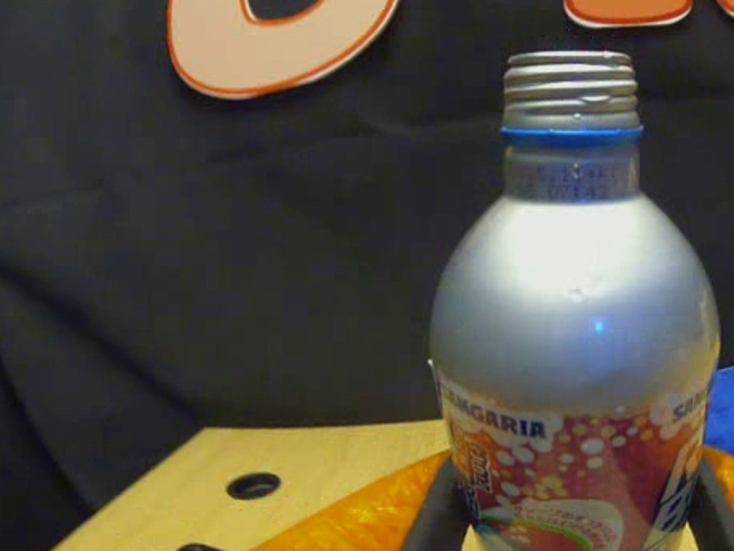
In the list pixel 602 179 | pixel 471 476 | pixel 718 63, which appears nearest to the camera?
pixel 602 179

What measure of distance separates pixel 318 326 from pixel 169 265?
0.17m

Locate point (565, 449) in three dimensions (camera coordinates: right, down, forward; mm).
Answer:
(33, 37, 83)

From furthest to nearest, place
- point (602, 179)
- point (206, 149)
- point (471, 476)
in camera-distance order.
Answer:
point (206, 149), point (471, 476), point (602, 179)

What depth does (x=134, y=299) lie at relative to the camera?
0.53 meters

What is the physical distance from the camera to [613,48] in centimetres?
34.4

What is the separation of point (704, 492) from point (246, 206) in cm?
44.0

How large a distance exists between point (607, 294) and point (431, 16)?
385mm

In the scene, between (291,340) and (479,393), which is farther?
(291,340)

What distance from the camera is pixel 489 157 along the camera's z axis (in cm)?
40.1

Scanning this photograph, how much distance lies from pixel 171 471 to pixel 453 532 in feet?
1.54

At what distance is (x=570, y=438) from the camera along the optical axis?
8.1 cm

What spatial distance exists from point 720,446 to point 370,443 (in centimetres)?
32.2

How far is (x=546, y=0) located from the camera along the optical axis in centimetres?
34.5

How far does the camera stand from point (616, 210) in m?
0.08

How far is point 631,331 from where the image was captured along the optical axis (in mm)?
75

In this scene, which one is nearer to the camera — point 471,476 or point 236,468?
point 471,476

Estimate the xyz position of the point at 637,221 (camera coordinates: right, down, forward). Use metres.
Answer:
(0.048, -0.011, 0.081)

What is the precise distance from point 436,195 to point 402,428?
26.8cm

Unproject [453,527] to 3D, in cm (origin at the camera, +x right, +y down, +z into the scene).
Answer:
(1.6, 7.5, 11.9)

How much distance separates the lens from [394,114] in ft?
1.34

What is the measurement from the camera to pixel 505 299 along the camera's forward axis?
0.09 m

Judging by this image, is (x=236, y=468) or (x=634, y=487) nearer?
(x=634, y=487)
